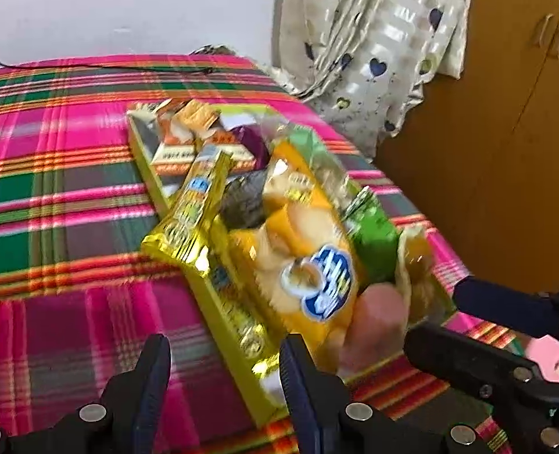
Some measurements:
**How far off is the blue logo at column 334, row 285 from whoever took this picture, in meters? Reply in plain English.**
The depth of the blue logo at column 334, row 285 is 0.171 meters.

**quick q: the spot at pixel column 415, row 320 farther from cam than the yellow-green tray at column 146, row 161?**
no

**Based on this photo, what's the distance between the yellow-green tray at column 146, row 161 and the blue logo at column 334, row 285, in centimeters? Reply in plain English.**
The 3D distance between the yellow-green tray at column 146, row 161 and the blue logo at column 334, row 285 comes to 16.0 centimeters.

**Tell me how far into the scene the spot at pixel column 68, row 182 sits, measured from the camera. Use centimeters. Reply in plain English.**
From where the picture was taken, the spot at pixel column 68, row 182 is about 25.2 centimeters away.

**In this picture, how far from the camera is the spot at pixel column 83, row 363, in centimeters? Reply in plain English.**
From where the picture was taken, the spot at pixel column 83, row 363 is about 15.5 centimeters away.

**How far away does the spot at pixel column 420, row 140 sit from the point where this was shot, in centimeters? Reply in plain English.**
From the viewpoint of this photo, the spot at pixel column 420, row 140 is 100.1 centimeters away.

